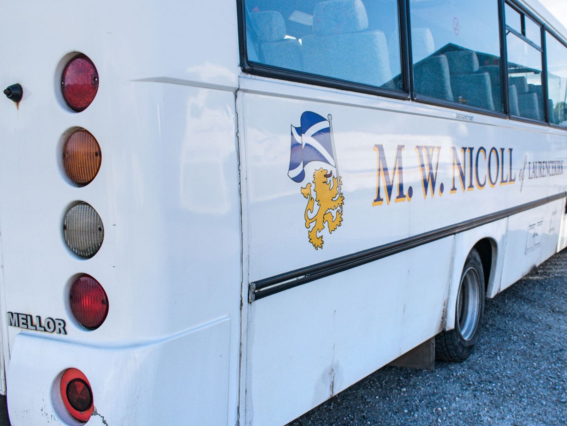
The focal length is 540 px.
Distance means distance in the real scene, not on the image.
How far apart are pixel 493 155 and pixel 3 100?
325 cm

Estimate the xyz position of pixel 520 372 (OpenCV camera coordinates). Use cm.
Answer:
(167, 112, 375)

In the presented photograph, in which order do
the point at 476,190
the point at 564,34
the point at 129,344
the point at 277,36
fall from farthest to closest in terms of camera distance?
the point at 564,34 > the point at 476,190 > the point at 277,36 > the point at 129,344

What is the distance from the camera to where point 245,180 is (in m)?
1.86

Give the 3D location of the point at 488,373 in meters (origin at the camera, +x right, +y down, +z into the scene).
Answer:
(1.43, 1.12, 3.74)

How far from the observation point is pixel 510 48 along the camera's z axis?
171 inches

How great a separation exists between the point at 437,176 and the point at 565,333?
7.78ft

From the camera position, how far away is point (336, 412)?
10.5ft

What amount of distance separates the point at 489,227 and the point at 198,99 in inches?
115

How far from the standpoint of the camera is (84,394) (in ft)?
5.44

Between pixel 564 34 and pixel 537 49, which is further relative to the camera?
pixel 564 34

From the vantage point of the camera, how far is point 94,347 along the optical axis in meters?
1.65

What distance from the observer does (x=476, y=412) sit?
320 centimetres

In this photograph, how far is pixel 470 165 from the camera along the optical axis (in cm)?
359

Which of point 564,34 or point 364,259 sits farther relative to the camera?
point 564,34

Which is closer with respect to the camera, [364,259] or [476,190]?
[364,259]

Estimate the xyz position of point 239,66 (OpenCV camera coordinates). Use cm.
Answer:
(-15, -49, 185)

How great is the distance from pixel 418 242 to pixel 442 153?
1.94 feet

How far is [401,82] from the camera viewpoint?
283 cm

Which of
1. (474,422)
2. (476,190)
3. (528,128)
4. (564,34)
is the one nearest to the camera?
(474,422)

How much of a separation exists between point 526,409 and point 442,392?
50 cm

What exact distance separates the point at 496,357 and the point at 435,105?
2.06 m

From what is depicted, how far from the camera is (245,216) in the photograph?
1.87 m
